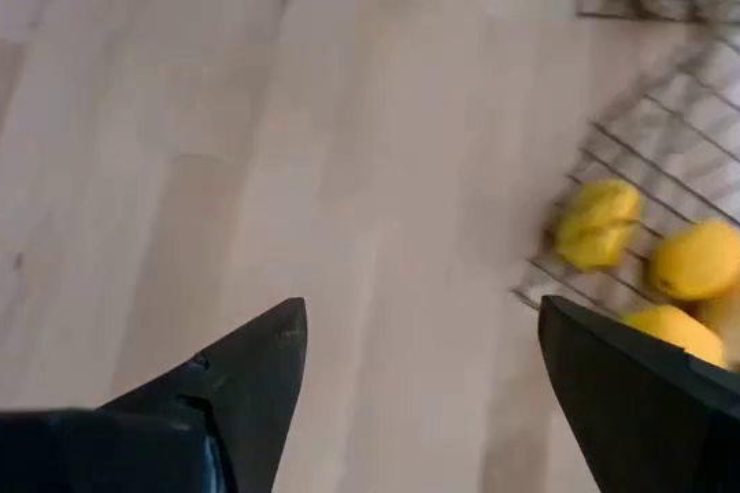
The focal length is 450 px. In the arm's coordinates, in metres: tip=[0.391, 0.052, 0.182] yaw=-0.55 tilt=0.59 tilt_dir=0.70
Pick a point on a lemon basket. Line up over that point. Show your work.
Lemon basket: pixel (703, 137)
Spot straight below the gripper: (334, 328)
Gap right in the image ≈ 0.310 m
Gap up in the image ≈ 0.160 m
Image right, in the arm's axes = (cos(yaw), sin(yaw)) = (cos(-0.55), sin(-0.55)) = (0.853, -0.523)
Image up, in the arm's axes = (-sin(yaw), cos(yaw)) = (0.523, 0.853)
Move = gap right * image right + gap up * image up = 0.310 * (0.853, -0.523) + 0.160 * (0.523, 0.853) = (0.348, -0.026) m
Goal = tip + move = (0.391, 0.052) + (0.348, -0.026) = (0.739, 0.026) m
Length of the move = sqrt(0.348^2 + (-0.026)^2) = 0.349 m
Already lined up (within 0.02 m)? 0.349 >= 0.02, so no
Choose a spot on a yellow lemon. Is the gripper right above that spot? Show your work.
Yellow lemon: pixel (600, 217)
Spot straight below the gripper: (334, 328)
Gap right in the image ≈ 0.171 m
Gap up in the image ≈ 0.073 m
Image right, in the arm's axes = (cos(yaw), sin(yaw)) = (cos(-0.55), sin(-0.55)) = (0.853, -0.523)
Image up, in the arm's axes = (-sin(yaw), cos(yaw)) = (0.523, 0.853)
Move = gap right * image right + gap up * image up = 0.171 * (0.853, -0.523) + 0.073 * (0.523, 0.853) = (0.184, -0.027) m
Goal = tip + move = (0.391, 0.052) + (0.184, -0.027) = (0.575, 0.025) m
Length of the move = sqrt(0.184^2 + (-0.027)^2) = 0.186 m
Lined up (within 0.02 m)? 0.186 >= 0.02, so no
